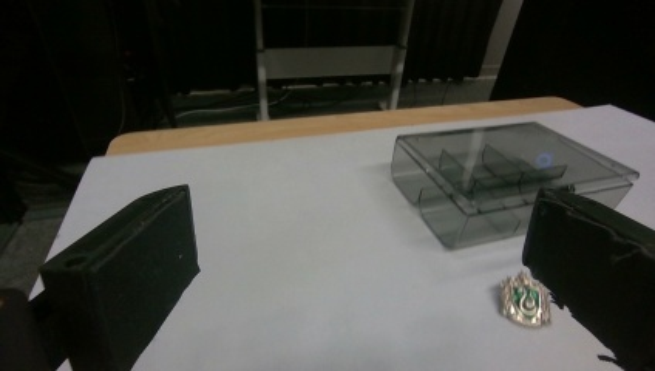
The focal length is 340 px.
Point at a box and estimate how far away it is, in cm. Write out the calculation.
Position in the image: (510, 180)
Edge pixels: (404, 194), (634, 170)
Size in pixels = sqrt((634 - 404)^2 + (194 - 170)^2) = 231 px
Real size: about 20.5 cm
Distance = focal length * real size / size in pixels = 340 * 20.5 / 231 = 30.2 cm
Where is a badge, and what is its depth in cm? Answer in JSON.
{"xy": [529, 300], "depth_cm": 23.5}
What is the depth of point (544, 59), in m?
1.228
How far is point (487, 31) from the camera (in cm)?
237.6
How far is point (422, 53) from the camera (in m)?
2.343
